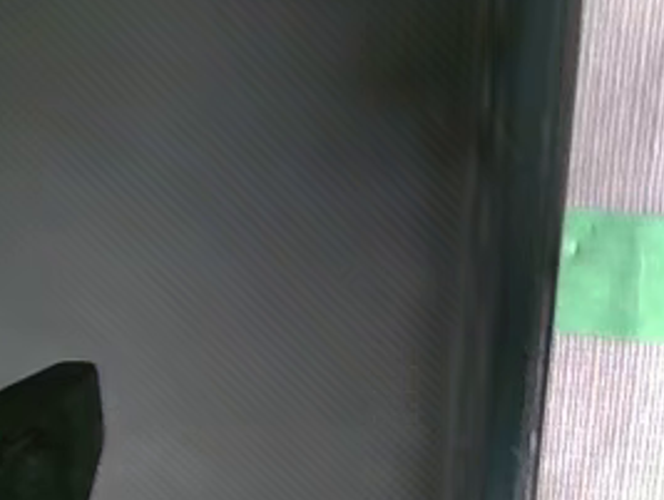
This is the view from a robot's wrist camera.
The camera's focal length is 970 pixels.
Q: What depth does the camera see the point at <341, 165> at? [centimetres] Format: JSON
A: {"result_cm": 13.5}
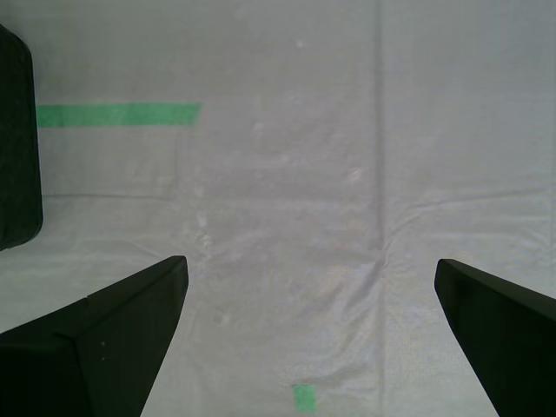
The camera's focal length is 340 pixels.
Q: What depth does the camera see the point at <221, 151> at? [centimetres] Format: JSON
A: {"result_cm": 29.6}
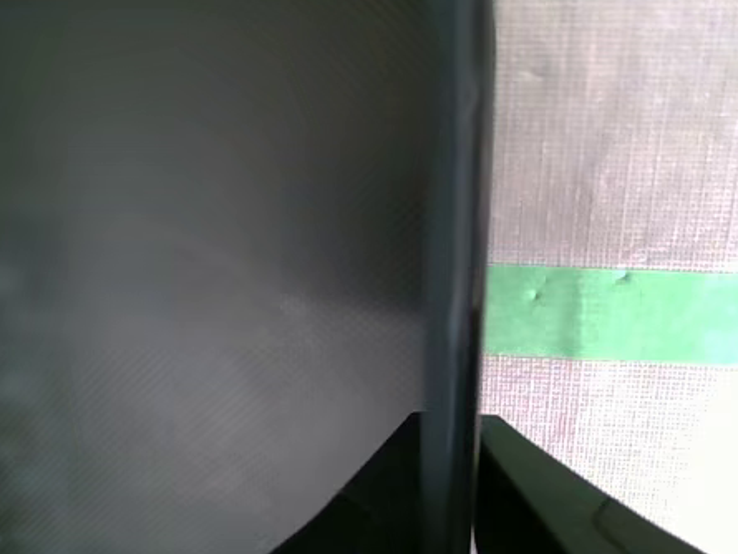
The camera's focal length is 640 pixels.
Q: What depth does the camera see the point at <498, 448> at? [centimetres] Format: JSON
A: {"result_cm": 8.7}
